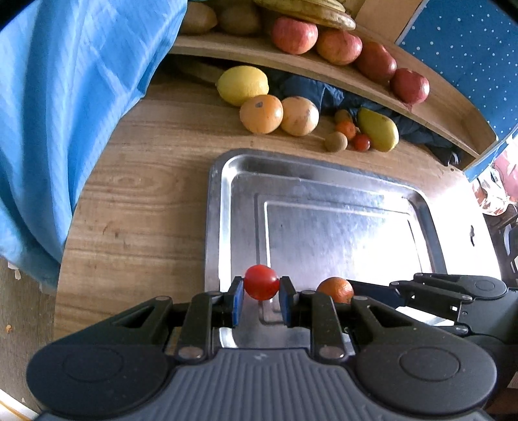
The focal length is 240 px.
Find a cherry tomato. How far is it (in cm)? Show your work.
Position in the image: (261, 281)
Opposite edges: (261, 265), (261, 300)
Size in pixels = 300 - 265 = 35 px
Real size ≈ 2.2 cm
Depth = focal length · real size / size in pixels = 240 · 2.2 / 35 = 15.1 cm
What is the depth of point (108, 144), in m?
0.21
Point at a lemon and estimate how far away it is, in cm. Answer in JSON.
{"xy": [240, 84], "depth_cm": 24.2}
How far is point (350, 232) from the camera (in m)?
0.24
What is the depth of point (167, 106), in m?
0.25
